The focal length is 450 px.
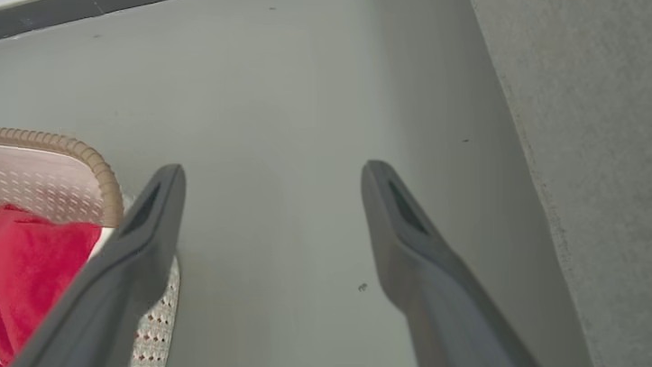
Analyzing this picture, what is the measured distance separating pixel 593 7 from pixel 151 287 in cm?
17.3

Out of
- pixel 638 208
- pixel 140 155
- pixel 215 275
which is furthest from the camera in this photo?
pixel 140 155

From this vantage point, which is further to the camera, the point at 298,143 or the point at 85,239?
the point at 298,143

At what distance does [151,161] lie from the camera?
425 mm

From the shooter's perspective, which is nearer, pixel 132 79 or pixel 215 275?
pixel 215 275

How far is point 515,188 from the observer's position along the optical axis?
14.91 inches

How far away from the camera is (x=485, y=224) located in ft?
1.217

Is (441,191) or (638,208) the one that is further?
(441,191)

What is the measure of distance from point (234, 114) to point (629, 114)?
33.7 centimetres

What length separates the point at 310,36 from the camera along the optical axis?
46.1 cm

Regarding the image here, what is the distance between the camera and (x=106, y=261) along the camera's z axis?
7.5cm

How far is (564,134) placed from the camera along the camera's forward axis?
20.8 cm

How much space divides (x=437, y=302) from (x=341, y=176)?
0.325 meters

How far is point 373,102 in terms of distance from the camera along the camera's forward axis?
42.3 centimetres

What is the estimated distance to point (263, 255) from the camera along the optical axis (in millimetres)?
378

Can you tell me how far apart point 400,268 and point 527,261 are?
0.995 ft

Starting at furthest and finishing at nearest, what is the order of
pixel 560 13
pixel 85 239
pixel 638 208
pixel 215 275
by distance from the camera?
1. pixel 215 275
2. pixel 85 239
3. pixel 560 13
4. pixel 638 208

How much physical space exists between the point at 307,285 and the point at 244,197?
0.096 metres

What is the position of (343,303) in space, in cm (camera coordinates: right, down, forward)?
(1.2, 9.2, 35.8)

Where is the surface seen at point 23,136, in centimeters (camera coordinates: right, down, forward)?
(-21.1, -3.3, 28.1)

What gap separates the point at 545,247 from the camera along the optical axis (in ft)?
1.173

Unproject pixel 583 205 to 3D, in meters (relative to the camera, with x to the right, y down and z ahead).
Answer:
(0.106, 0.008, 0.206)

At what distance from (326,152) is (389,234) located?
32.3 cm
